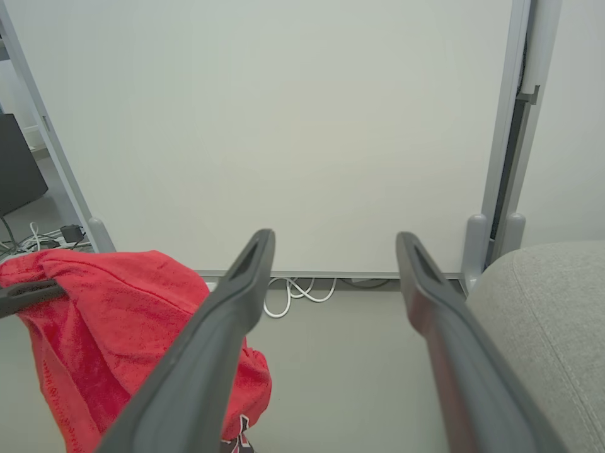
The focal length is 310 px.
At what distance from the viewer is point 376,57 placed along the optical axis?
1.767ft

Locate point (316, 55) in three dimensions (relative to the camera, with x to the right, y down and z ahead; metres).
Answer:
(0.025, -0.314, 0.560)

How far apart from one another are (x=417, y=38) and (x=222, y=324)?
0.599 meters

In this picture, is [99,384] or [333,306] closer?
[99,384]

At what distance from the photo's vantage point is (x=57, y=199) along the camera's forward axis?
6.384 ft

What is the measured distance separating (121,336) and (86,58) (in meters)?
0.703

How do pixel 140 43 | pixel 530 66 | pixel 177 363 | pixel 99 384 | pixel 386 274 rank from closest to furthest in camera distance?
1. pixel 177 363
2. pixel 99 384
3. pixel 530 66
4. pixel 140 43
5. pixel 386 274

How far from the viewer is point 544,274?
30.7cm

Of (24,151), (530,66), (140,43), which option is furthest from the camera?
(24,151)

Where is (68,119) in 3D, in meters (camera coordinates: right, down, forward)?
(-0.531, -0.243, 0.740)

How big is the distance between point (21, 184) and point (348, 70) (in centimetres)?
214.5

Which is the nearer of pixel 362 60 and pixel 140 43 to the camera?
pixel 362 60

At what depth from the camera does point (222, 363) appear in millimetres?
71

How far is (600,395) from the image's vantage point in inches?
7.51

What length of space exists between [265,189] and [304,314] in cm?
33.1

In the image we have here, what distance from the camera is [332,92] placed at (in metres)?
0.585

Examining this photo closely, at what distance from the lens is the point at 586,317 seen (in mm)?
241

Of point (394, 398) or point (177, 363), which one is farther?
point (394, 398)

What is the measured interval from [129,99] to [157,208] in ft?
0.851

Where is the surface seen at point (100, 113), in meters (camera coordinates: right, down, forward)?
(-0.442, -0.249, 0.713)

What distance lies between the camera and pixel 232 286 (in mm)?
84

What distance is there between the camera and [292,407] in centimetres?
58.5

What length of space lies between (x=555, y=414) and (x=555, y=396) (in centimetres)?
1.4
